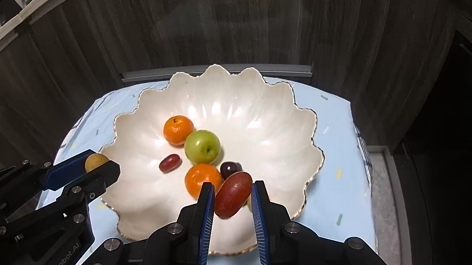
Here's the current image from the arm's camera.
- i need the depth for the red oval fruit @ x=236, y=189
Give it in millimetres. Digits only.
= 118
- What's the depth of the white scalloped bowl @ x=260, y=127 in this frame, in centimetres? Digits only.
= 32
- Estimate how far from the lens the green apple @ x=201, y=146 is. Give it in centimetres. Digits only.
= 27
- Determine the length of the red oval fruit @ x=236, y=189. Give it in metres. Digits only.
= 0.03
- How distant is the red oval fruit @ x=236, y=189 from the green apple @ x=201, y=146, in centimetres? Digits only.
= 16
